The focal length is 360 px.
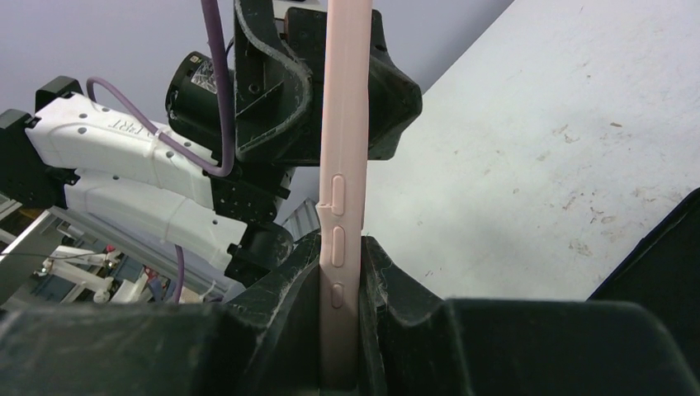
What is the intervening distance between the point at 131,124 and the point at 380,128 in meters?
0.289

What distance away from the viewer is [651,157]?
301 millimetres

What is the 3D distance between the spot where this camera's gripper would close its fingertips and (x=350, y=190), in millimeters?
55

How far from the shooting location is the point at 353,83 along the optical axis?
9.7 cm

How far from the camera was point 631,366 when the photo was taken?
0.097 ft

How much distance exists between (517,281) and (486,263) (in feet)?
0.128

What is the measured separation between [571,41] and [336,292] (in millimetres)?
534

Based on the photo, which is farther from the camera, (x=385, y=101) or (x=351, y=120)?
(x=385, y=101)

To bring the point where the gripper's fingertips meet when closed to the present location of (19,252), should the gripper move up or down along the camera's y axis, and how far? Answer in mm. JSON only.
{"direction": "down", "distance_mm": 104}

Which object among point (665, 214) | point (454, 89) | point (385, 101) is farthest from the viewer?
point (454, 89)

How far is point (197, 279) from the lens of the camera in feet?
2.520

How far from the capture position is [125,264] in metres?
1.347

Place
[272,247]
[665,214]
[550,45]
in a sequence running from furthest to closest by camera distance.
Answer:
1. [550,45]
2. [272,247]
3. [665,214]

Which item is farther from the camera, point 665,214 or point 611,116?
point 611,116

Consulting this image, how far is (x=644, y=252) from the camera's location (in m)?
0.256

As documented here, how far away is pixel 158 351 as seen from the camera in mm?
30

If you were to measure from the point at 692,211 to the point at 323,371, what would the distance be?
0.969 feet

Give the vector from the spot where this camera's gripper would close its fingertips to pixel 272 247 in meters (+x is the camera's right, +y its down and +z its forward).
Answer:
(-0.090, 0.045, 0.299)

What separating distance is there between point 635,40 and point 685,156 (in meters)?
0.190

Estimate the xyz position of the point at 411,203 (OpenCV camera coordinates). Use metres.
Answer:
(0.091, 0.008, 0.509)

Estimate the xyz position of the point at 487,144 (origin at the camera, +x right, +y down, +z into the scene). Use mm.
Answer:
(183, -69, 468)

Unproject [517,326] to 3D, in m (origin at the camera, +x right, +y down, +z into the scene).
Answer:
(0.015, 0.012, 0.032)

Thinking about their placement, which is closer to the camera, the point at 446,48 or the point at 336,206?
the point at 336,206

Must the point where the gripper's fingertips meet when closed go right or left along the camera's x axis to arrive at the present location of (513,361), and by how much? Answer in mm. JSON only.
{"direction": "right", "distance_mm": 17}

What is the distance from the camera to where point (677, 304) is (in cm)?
22.7

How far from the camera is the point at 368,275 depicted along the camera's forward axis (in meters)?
0.099

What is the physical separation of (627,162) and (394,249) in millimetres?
266
